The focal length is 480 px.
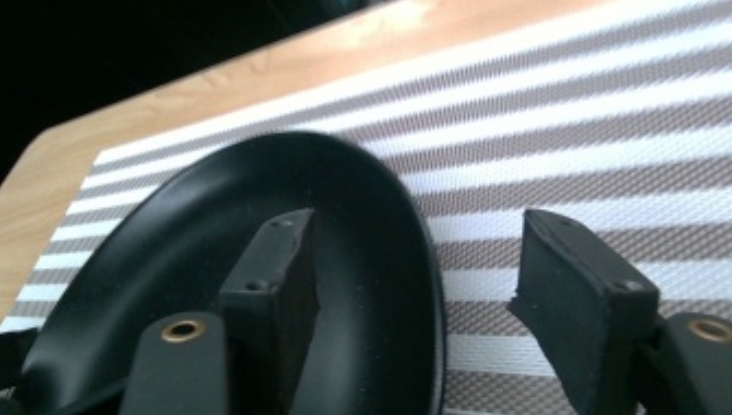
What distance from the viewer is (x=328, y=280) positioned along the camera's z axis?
0.177m

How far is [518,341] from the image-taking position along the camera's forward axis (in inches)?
5.50

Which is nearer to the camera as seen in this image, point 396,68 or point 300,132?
point 300,132

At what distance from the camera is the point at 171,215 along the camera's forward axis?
24.0 centimetres

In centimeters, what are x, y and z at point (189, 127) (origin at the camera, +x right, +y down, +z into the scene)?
(-12.1, -5.4, 32.9)

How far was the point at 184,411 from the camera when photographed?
2.26 inches

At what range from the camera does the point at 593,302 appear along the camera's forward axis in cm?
6.8

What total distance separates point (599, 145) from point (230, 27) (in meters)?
1.250

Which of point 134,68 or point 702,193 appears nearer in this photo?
point 702,193

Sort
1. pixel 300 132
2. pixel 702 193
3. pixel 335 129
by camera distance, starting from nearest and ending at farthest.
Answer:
pixel 702 193 < pixel 300 132 < pixel 335 129

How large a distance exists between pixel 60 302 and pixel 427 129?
0.638 ft

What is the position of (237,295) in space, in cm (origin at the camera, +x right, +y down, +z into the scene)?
(-2.0, 1.4, 7.3)

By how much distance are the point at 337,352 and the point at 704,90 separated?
0.486ft

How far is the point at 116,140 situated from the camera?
38.2 cm

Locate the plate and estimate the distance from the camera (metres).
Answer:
(191, 241), 0.232 metres

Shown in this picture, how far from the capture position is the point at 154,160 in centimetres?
32.8

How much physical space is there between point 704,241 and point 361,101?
0.163m

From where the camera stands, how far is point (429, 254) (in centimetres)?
12.6
